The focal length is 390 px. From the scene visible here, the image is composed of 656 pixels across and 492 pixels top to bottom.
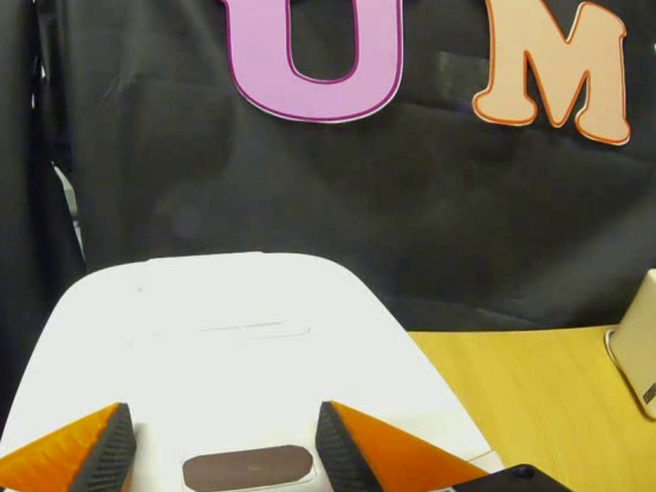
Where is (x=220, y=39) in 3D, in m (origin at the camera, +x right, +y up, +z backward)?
(-0.136, 0.349, -0.467)

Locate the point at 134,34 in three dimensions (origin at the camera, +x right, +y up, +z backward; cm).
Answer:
(-26.9, 37.6, -43.9)

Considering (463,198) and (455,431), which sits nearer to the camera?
(455,431)

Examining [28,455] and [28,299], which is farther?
[28,299]

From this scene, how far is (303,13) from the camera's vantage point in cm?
44.7

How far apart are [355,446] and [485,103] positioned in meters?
0.518

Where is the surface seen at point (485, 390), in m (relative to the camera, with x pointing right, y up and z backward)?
(0.219, -0.206, -0.436)

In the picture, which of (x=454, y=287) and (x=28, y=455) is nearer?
(x=28, y=455)

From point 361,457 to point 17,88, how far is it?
0.605 m

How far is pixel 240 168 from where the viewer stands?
0.540 metres

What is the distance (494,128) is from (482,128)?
0.019m

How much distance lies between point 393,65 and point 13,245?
615mm

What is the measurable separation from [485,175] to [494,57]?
0.199 metres

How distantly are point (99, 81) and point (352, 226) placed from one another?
1.539ft

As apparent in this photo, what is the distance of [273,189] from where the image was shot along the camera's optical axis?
0.557 meters

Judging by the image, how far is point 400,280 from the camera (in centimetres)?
63.4

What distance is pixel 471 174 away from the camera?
0.537 metres

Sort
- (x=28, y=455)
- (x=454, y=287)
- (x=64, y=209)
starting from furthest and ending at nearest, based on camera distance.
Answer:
(x=454, y=287) > (x=64, y=209) > (x=28, y=455)

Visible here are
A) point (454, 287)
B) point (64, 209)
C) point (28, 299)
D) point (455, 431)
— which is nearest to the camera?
point (455, 431)

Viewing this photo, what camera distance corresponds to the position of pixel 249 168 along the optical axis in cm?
54.2

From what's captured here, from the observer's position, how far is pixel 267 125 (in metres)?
0.517

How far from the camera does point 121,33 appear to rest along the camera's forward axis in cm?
43.2

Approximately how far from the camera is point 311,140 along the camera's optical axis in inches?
20.71
